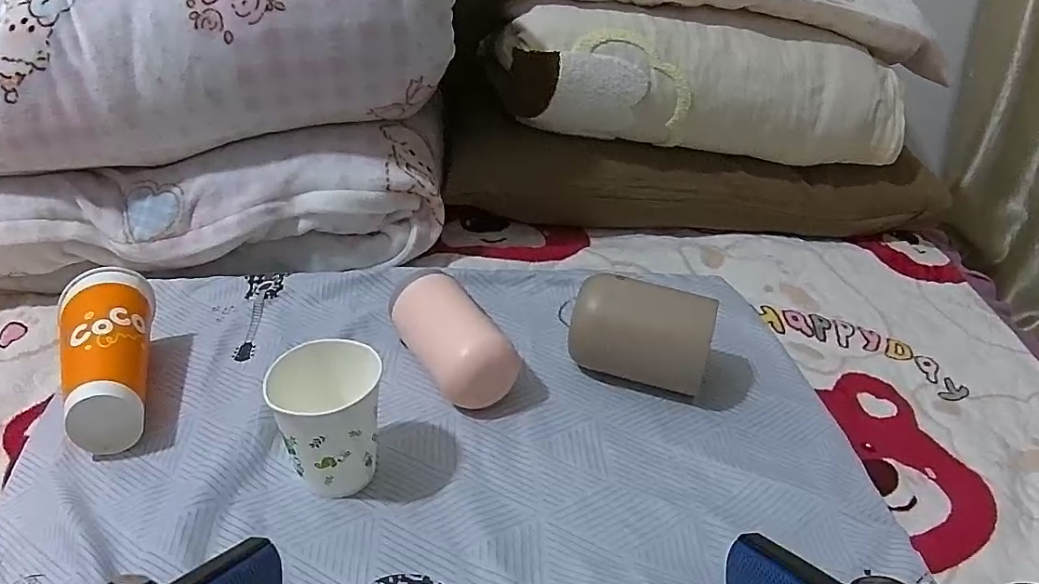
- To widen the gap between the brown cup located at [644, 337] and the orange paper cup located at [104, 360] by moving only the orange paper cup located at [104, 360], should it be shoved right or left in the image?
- Left
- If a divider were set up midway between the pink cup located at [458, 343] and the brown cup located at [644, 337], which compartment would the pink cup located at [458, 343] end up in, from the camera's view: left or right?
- Left
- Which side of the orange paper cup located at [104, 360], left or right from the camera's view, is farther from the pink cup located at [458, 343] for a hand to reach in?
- Left
